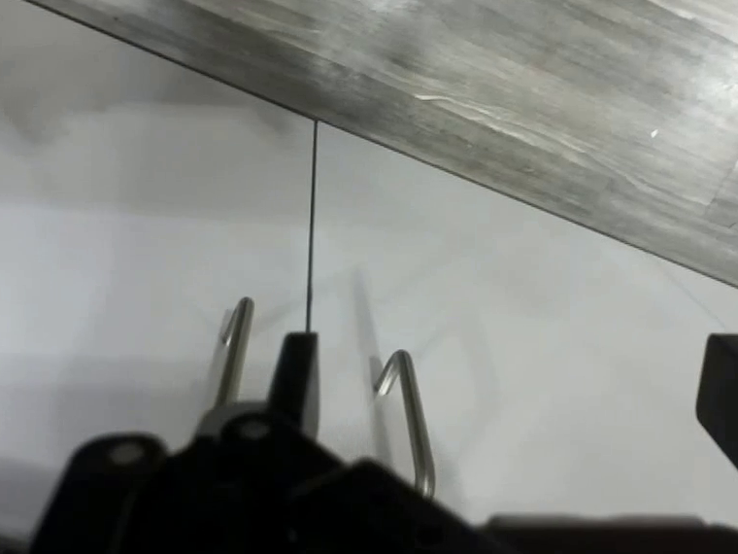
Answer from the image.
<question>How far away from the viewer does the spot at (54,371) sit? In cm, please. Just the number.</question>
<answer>27</answer>
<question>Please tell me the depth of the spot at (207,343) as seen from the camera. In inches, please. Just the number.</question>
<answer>13</answer>
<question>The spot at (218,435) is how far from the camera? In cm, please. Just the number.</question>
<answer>11</answer>
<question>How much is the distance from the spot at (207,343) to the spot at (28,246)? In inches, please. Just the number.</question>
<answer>4</answer>
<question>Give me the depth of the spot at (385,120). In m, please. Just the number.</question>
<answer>0.93</answer>
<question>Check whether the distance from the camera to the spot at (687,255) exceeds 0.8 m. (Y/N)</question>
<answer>Y</answer>
